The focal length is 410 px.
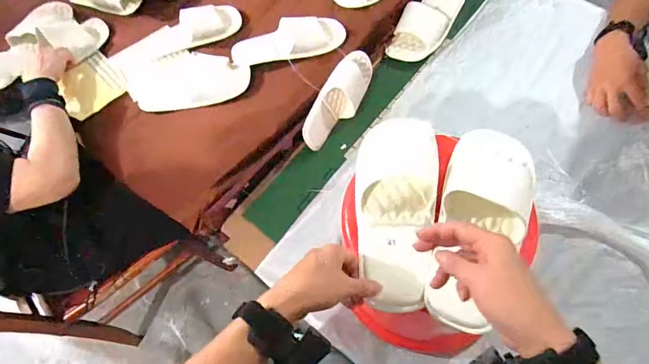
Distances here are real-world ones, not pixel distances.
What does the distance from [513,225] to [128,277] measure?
99.1 centimetres

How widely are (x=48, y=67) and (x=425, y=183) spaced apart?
80.9 cm

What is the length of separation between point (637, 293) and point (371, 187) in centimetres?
53.0

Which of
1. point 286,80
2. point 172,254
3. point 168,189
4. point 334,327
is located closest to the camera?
point 334,327

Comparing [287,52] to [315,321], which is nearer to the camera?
[315,321]

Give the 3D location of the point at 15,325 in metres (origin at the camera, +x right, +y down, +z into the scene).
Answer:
(-0.762, 0.353, 1.013)

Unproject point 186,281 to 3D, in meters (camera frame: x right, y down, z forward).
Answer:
(-0.514, 0.371, 1.525)

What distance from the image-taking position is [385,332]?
2.262 ft

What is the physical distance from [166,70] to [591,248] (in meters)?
0.930

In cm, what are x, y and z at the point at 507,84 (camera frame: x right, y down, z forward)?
(40.6, -21.7, 91.4)

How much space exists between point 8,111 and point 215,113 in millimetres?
573

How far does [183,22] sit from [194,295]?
99.4 cm

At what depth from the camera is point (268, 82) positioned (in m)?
0.866

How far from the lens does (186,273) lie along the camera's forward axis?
1.524 metres

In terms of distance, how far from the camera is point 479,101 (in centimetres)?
90.2

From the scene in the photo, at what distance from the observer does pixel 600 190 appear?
0.782 m

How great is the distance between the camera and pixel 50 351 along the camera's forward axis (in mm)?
1468

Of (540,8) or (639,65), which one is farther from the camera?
(540,8)

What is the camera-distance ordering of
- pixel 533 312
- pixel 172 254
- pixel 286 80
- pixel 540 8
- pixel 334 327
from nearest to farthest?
pixel 533 312 → pixel 334 327 → pixel 286 80 → pixel 540 8 → pixel 172 254

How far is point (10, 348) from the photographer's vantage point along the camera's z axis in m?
1.491

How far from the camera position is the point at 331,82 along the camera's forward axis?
34.07 inches

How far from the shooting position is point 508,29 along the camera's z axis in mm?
988

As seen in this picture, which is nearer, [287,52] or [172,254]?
[287,52]
